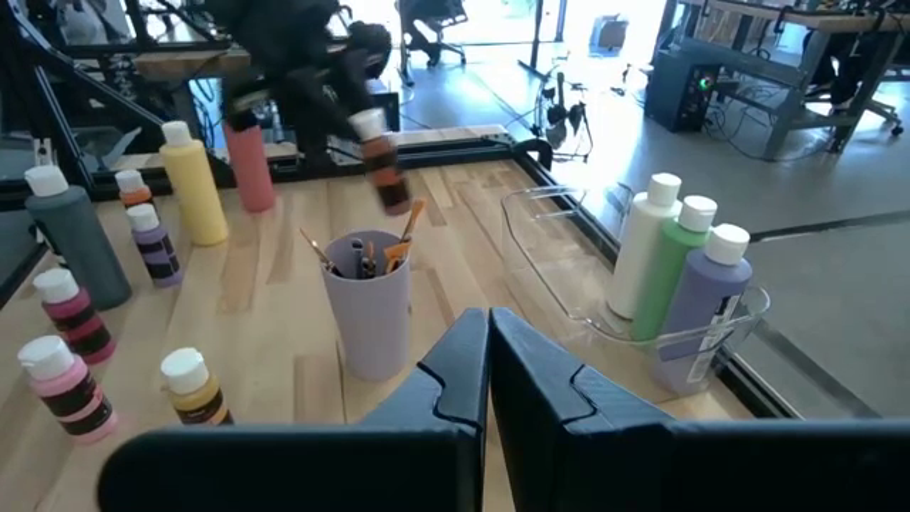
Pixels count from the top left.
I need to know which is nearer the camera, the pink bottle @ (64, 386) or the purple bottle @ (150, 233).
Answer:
the pink bottle
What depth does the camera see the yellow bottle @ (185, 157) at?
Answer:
~55.8 cm
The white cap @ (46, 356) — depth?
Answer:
~33.7 cm
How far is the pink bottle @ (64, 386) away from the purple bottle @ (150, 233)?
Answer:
~20.6 cm
